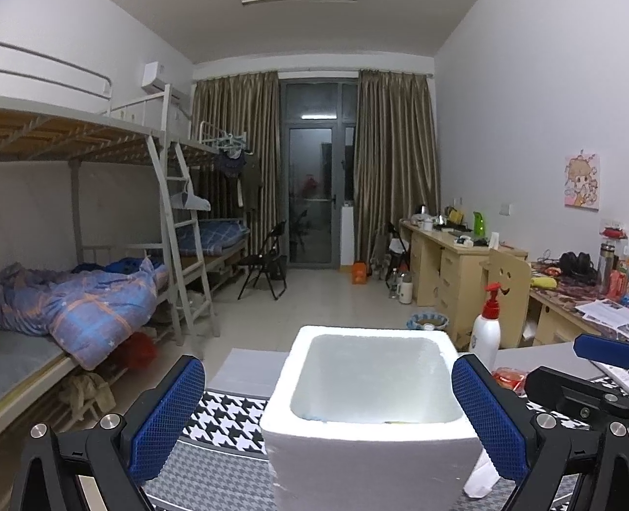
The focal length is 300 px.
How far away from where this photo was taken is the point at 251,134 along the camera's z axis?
12.156 ft

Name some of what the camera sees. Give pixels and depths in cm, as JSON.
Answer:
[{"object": "folding chair", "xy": [266, 262], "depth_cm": 322.0}, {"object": "white foam box", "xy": [368, 462], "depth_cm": 17.4}, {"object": "desk", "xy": [451, 262], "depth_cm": 190.7}, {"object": "houndstooth cloth", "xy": [227, 418], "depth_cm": 39.1}]

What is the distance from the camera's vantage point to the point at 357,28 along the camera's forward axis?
2.846 meters

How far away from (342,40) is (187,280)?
342.5 cm

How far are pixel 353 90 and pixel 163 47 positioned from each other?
2633mm

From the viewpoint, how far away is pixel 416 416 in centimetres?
30.7

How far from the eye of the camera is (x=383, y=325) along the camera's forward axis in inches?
93.50

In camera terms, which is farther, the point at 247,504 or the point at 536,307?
the point at 536,307

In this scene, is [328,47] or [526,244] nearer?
[526,244]

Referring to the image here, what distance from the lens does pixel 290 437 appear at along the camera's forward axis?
0.592 ft

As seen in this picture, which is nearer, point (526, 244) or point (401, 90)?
point (526, 244)

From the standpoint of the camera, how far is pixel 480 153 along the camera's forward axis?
7.974 ft

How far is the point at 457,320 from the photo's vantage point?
5.940ft

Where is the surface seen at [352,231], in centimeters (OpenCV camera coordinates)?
(50.4, -31.8, 396.8)

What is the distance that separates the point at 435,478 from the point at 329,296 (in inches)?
115.03

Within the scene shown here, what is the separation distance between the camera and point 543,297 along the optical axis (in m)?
0.868

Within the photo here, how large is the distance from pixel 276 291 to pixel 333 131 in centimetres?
225.2

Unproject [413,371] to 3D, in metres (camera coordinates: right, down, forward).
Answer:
(0.115, 0.136, 0.319)
